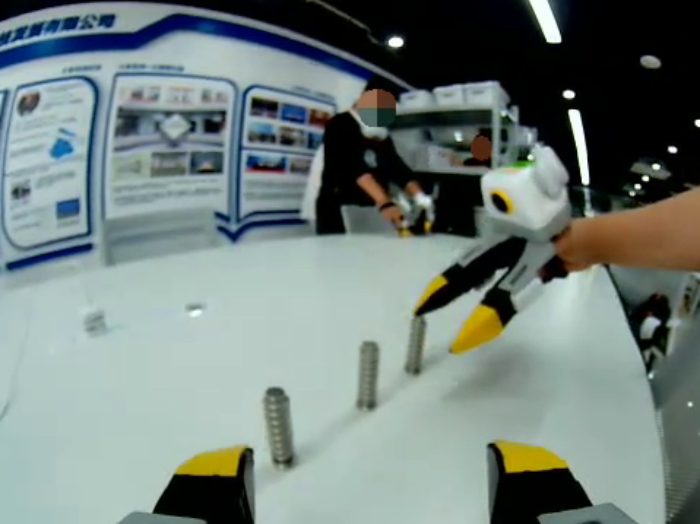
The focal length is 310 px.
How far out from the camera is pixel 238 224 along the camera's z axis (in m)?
2.227

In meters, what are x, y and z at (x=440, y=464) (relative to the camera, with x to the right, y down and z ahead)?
(0.059, 0.132, 0.166)

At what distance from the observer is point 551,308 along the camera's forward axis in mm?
495

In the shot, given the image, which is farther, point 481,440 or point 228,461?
point 481,440

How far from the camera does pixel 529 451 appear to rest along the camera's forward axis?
7.9 centimetres

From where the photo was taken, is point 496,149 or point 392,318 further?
point 496,149

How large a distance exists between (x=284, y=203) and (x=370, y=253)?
5.577 feet

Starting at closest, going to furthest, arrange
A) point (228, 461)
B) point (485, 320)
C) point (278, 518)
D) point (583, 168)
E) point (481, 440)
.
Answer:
point (228, 461)
point (278, 518)
point (481, 440)
point (485, 320)
point (583, 168)

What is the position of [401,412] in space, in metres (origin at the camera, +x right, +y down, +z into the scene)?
(0.041, 0.120, 0.225)

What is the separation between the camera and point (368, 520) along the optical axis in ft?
0.410

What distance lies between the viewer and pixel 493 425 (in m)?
0.202

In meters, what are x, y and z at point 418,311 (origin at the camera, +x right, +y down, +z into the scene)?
(0.068, 0.049, 0.300)

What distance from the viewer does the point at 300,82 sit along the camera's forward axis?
7.654 feet

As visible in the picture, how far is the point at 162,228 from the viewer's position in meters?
0.898

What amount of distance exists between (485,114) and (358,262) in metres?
2.211

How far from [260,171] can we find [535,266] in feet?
7.611

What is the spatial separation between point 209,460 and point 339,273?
0.600 metres

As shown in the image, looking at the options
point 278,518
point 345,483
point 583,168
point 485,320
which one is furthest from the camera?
point 583,168

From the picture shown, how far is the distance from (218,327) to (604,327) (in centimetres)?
62.0

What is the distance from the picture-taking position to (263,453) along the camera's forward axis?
174 millimetres

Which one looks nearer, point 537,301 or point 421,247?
point 537,301

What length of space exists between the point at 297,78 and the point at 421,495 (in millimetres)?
2815

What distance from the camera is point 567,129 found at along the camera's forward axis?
3800 millimetres
